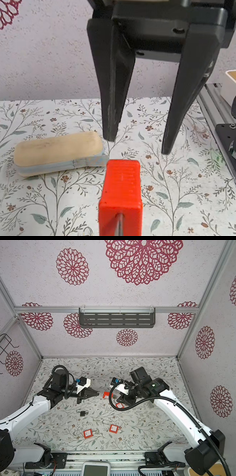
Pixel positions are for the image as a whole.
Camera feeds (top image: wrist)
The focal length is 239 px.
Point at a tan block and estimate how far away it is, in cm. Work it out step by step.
Pixel: (58, 154)
Edges: (13, 159), (105, 147)
Apparent size = √((105 - 13)² + (159 - 147)²) = 93 px
Real size ≈ 17.5 cm
Distance = focal length · real size / apparent size = 239 · 17.5 / 93 = 45.0 cm
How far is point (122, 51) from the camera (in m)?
0.183
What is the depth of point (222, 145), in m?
0.523
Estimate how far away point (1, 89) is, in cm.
76.2
